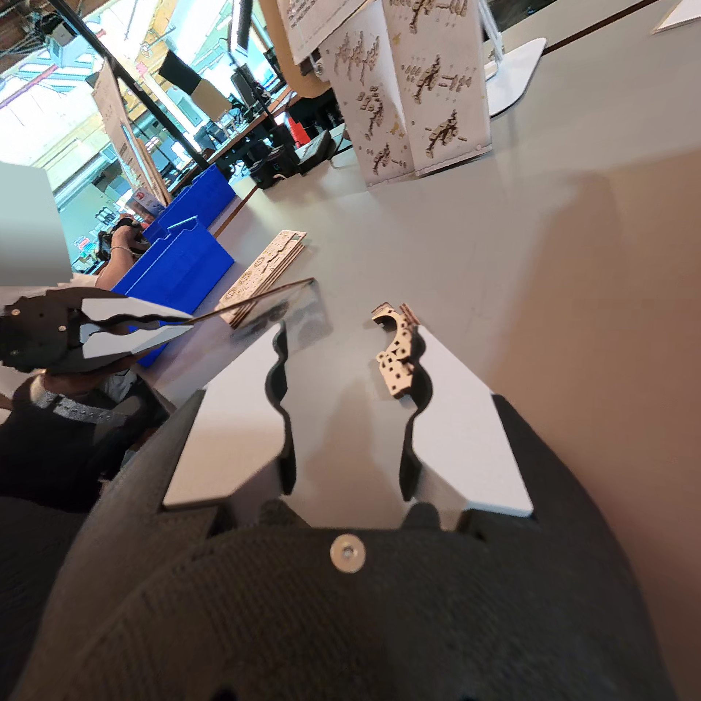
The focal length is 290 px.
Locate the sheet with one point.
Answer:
(265, 298)

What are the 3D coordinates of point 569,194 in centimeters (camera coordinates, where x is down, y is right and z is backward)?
(-12.0, 16.8, -22.6)

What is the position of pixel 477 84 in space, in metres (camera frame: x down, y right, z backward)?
(-0.258, 0.123, -0.286)

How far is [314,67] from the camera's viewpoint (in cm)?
37.0

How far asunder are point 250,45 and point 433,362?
6548 mm

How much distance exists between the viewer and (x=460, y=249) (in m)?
0.26

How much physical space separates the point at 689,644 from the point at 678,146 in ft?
0.90

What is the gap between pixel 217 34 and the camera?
15.667ft

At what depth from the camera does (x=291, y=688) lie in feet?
0.12

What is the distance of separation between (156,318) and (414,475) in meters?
0.34

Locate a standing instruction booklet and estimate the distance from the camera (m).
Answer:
(421,87), 0.315 m

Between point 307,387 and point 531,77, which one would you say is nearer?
point 307,387

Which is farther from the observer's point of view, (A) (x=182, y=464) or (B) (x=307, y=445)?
(B) (x=307, y=445)

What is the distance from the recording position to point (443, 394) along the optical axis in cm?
9.0

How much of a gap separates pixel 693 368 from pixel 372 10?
16.50 inches

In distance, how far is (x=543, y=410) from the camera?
0.513ft

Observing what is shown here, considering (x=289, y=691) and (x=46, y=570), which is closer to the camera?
(x=289, y=691)

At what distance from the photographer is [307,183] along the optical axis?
629 millimetres

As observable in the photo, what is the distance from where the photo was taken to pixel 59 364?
0.29 meters
